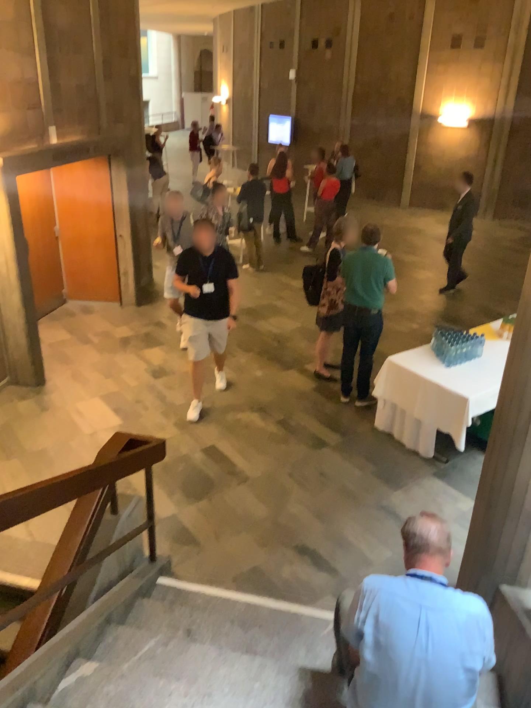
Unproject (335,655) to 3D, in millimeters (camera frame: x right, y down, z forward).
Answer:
(267, 1177, 2244)

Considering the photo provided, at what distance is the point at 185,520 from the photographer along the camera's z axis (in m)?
4.34

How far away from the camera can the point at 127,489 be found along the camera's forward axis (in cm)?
377

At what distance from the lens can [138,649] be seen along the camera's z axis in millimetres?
2832

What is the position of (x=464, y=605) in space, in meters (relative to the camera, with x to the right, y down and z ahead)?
(0.71, 0.93, 2.10)

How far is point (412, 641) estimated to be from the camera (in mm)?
2031

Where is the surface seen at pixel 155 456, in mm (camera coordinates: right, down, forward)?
(-629, 632, 3387)

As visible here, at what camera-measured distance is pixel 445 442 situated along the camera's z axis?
498 cm

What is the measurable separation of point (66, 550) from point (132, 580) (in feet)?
2.48

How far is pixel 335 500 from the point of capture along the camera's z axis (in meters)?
4.59

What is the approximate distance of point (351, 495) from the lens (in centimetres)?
467

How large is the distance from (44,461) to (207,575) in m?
1.66

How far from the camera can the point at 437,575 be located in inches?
88.3

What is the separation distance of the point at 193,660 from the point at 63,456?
7.72ft

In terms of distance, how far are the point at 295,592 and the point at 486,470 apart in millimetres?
1468

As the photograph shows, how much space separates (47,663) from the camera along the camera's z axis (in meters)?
2.47
